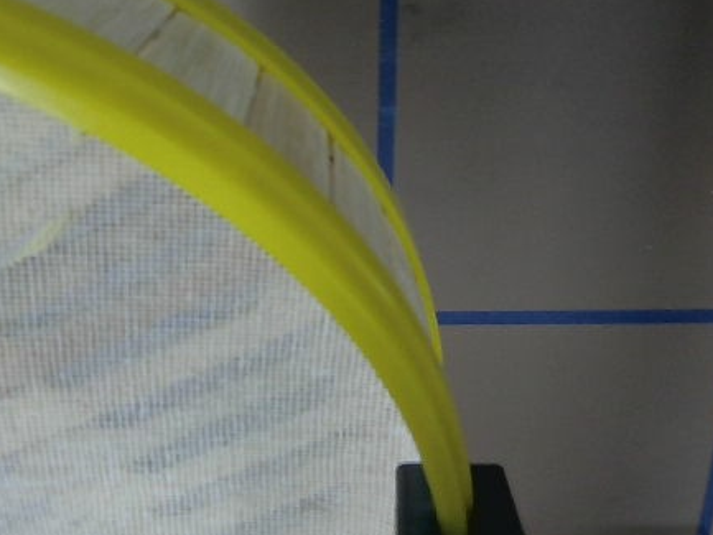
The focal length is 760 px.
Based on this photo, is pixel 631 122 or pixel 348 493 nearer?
pixel 348 493

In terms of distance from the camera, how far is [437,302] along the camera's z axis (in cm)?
48.0

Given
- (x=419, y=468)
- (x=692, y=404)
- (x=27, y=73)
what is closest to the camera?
(x=27, y=73)

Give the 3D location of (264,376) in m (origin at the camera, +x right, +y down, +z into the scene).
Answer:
(-0.020, 0.023, 0.167)

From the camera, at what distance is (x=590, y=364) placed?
1.629 ft

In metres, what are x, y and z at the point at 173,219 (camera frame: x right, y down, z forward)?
(-0.035, -0.009, 0.149)

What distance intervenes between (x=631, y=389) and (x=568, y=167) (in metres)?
0.164

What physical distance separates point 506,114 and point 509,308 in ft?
0.412

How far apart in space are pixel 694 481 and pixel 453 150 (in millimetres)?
300

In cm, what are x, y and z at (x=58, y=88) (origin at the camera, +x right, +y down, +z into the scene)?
(-3.7, -2.3, 9.7)

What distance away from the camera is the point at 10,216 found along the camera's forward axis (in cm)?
15.0

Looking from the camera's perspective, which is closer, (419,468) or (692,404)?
(419,468)

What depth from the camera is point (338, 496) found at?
0.589 ft

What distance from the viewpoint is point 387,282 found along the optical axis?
120 millimetres

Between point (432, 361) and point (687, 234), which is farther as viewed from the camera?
point (687, 234)

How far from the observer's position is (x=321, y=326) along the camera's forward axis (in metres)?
0.159

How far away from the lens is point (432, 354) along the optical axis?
0.128 metres

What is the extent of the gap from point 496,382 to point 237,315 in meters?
0.369

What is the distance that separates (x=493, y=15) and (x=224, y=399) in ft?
1.009

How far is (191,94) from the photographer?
0.107 m

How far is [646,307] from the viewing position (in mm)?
478

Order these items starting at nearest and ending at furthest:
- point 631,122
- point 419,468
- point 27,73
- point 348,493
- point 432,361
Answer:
point 27,73
point 432,361
point 419,468
point 348,493
point 631,122

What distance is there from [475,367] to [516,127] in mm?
162
